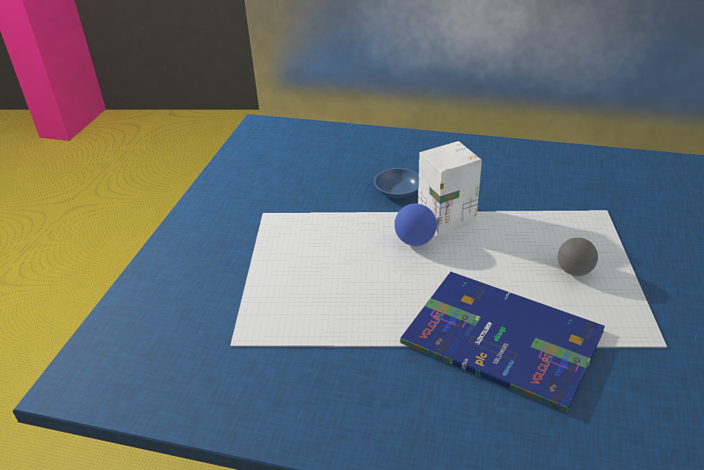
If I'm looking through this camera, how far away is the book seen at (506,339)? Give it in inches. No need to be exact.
I'd estimate 35 inches.
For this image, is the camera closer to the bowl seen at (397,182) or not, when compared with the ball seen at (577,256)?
no
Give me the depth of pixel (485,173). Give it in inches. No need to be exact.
I'd estimate 49 inches.
